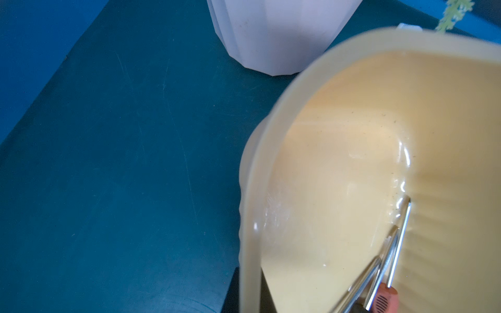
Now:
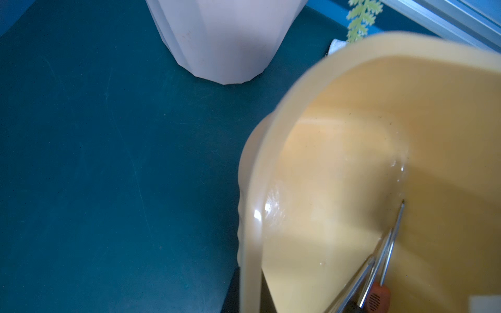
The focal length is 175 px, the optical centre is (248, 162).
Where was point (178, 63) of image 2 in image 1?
[229, 55]
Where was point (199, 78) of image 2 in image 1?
[249, 69]
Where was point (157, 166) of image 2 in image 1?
[205, 154]
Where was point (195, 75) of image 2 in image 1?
[245, 66]
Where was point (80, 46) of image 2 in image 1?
[145, 39]
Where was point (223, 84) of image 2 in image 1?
[272, 75]
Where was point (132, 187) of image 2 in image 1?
[183, 172]
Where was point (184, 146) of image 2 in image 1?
[231, 137]
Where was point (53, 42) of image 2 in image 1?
[124, 37]
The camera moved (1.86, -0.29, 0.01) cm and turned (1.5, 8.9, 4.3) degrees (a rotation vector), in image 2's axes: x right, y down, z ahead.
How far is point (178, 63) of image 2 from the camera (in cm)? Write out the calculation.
Match in image 1: (229, 55)
Lens distortion: small, but non-square pixels can throw off triangulation
Depth ~ 20.8 cm
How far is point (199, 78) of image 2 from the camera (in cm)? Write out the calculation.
Match in image 1: (249, 69)
Lens distortion: small, but non-square pixels can throw off triangulation
Depth ~ 21.5 cm
